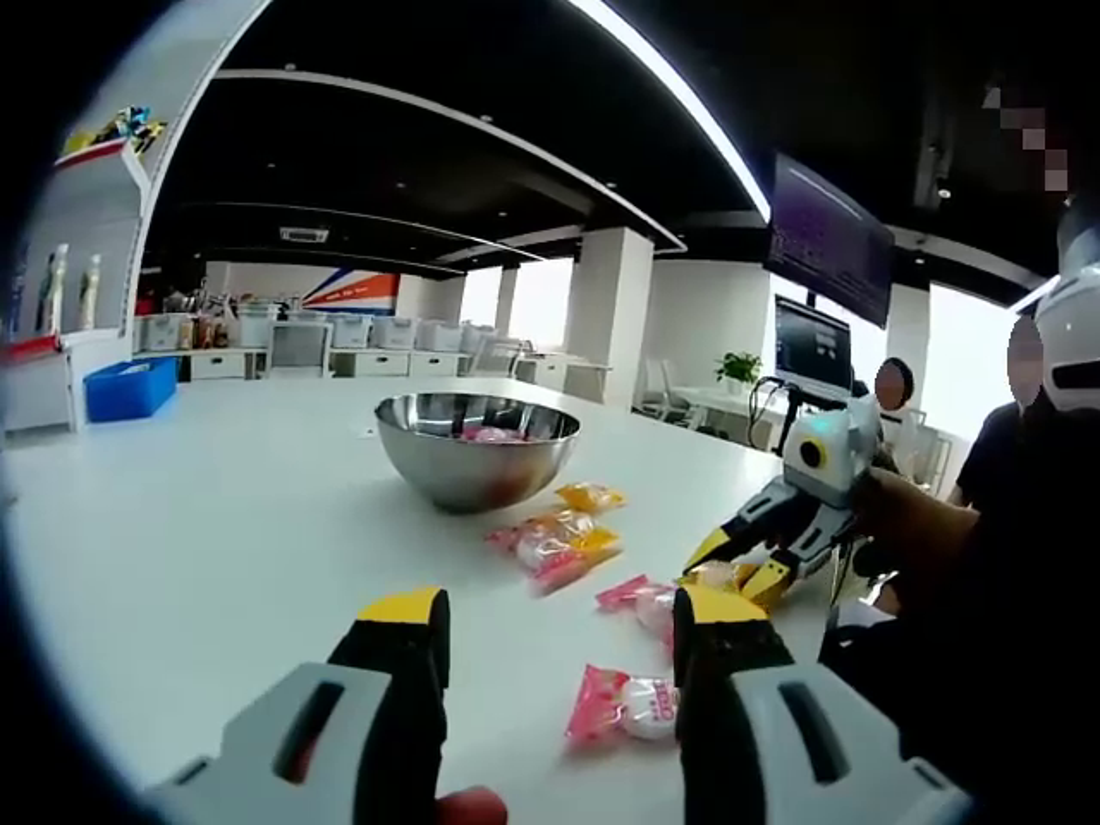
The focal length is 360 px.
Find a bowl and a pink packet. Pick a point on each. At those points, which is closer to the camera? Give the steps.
Bowl: at (476, 451), depth ≈ 25.5 cm
Pink packet: at (623, 707), depth ≈ 12.4 cm
Depths: 12.4 < 25.5
Answer: pink packet
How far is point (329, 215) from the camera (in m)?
4.108
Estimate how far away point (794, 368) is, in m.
0.852
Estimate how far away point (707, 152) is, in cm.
235.3
